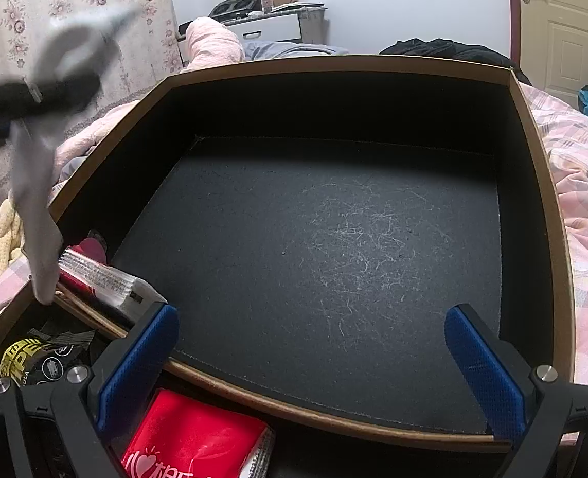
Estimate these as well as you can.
How far away does the large black tray @ column 534, row 154 sit from the point where this was shot? Use a full sentence.
Judging by eye, the large black tray @ column 534, row 154 is 13.0 cm from the camera.
Report the depth value at the red tissue pack @ column 192, row 470. Use a full sentence.
The camera's distance to the red tissue pack @ column 192, row 470 comes out to 8.9 cm.
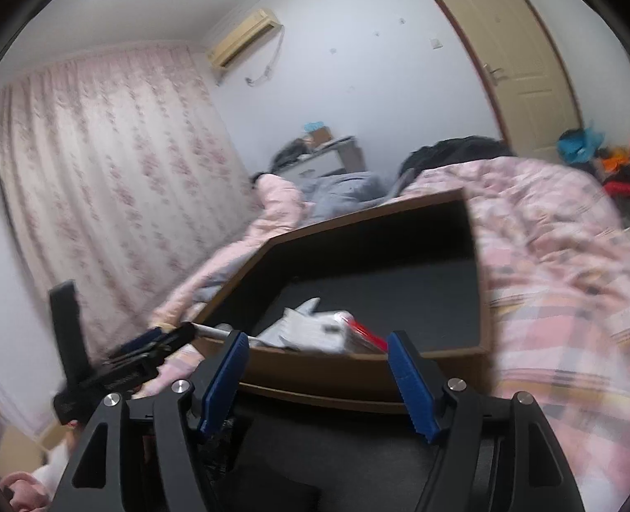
How far away does the red-and-white tissue pack @ column 338, row 324 sit from the point where this was shot? Use a full sentence.
Judging by eye, the red-and-white tissue pack @ column 338, row 324 is 13.9 cm from the camera.
Report the depth value at the surface at column 456, row 77. Use a full sentence.
The camera's distance to the surface at column 456, row 77 comes out to 137.4 cm.
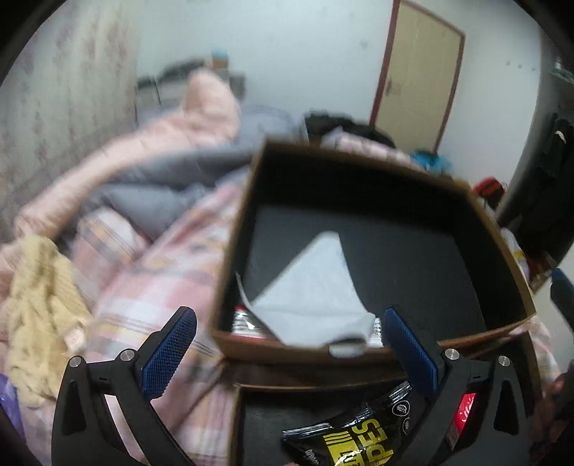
How far away does the pink plaid bedding @ column 161, row 287 sit from the point where this was shot? Use a full sentence.
Judging by eye, the pink plaid bedding @ column 161, row 287 is 15.5 cm from the camera.
Report the depth value at the surface at column 401, row 125. Use a full sentence.
The camera's distance to the surface at column 401, row 125 comes out to 181.3 cm.
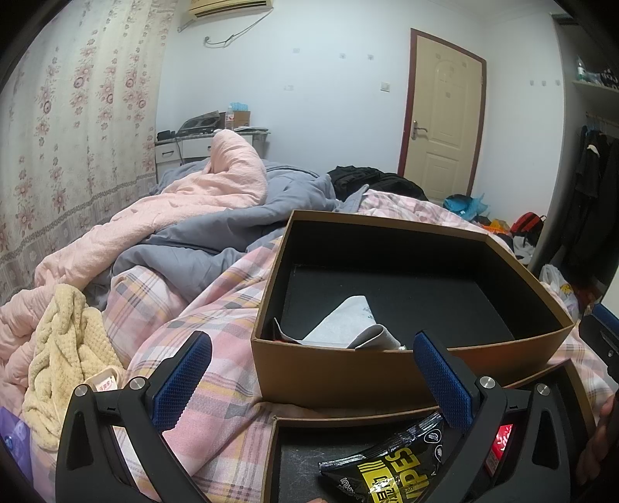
How far away does the grey-white folded cloth @ column 348, row 324 sit from the point where this was shot? Use a full sentence.
Judging by eye, the grey-white folded cloth @ column 348, row 324 is 24.2 cm from the camera.
Report the depth value at the brown box @ column 348, row 371. Use a full sentence.
The camera's distance to the brown box @ column 348, row 371 comes out to 13.3 cm.
